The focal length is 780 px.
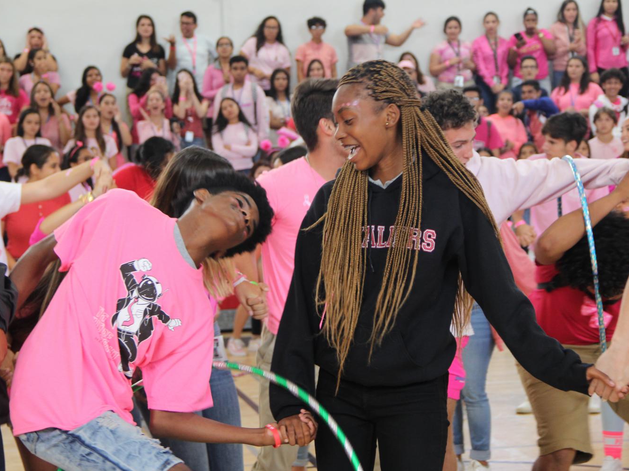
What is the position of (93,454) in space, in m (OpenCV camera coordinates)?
(-0.65, 0.65, 2.31)

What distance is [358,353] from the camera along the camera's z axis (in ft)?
8.17

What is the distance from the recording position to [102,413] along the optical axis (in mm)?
2379

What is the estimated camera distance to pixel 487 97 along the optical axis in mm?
12141

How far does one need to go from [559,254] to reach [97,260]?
6.64 ft

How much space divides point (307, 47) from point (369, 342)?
10333 millimetres

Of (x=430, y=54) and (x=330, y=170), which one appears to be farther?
(x=430, y=54)

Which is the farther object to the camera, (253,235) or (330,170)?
(330,170)

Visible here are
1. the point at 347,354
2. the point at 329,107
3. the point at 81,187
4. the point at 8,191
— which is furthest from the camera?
the point at 81,187

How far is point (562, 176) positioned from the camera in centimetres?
336

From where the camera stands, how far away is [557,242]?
11.2ft

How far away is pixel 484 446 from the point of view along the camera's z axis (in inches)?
180

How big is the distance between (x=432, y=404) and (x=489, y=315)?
34 cm

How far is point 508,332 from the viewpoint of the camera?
2476 mm

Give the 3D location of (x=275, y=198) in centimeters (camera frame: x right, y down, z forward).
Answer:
(-19, -18, 383)

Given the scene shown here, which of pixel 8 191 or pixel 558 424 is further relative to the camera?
pixel 8 191

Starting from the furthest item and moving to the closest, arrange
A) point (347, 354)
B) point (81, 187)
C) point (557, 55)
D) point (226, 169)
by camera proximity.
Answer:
point (557, 55), point (81, 187), point (226, 169), point (347, 354)

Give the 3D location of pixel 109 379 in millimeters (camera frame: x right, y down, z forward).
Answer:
(-642, 452, 2451)

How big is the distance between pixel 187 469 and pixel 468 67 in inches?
436

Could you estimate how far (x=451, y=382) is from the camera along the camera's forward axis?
3.51m

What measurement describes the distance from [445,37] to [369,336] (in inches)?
469

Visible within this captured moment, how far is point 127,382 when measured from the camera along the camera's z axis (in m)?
2.54

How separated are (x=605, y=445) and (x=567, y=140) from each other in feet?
7.08
